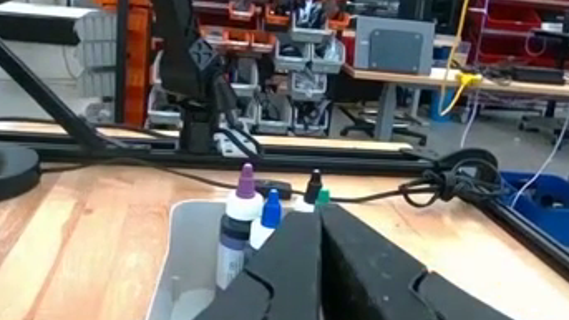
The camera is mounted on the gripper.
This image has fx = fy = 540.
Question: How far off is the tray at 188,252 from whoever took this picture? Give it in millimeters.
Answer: approx. 444 millimeters

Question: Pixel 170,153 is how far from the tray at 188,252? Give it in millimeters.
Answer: approx. 322 millimeters

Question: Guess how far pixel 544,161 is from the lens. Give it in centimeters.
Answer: approx. 341 centimeters

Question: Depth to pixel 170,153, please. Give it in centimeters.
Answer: approx. 74 centimeters

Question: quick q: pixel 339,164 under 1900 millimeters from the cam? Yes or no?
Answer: yes

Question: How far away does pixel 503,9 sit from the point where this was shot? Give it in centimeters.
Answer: approx. 368 centimeters

